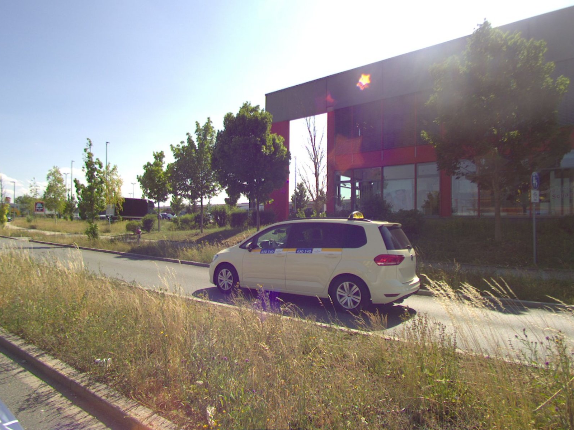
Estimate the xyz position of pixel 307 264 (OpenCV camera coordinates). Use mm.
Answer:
(366, 854, 6438)

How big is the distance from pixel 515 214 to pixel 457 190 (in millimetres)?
3411

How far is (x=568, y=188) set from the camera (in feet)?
62.6

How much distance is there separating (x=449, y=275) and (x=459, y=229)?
1438 centimetres

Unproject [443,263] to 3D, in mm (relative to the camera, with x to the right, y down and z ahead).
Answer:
(2312, 707, 5468)

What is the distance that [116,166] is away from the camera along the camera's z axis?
113 ft

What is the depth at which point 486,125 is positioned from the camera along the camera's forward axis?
14.1 m

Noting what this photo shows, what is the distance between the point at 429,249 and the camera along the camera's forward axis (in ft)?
18.2

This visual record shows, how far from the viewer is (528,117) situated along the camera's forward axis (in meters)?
13.8

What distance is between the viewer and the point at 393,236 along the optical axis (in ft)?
19.5

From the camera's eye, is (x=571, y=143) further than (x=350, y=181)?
No

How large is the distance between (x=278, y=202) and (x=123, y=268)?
19576mm

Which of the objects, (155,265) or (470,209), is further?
(470,209)

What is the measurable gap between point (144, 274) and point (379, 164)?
18549 mm

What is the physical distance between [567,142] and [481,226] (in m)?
5.52

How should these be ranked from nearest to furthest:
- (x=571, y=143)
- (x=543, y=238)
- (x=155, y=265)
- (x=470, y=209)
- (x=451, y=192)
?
(x=155, y=265), (x=571, y=143), (x=543, y=238), (x=451, y=192), (x=470, y=209)

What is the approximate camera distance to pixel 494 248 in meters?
14.7

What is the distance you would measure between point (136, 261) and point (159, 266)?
2.26 m

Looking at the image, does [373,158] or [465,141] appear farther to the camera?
[373,158]

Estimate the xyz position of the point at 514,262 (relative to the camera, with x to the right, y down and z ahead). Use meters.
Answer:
(8.16, 1.65, 13.40)

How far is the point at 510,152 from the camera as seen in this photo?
647 inches

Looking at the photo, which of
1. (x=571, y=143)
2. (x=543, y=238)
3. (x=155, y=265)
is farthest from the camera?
(x=543, y=238)

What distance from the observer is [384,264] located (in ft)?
18.9
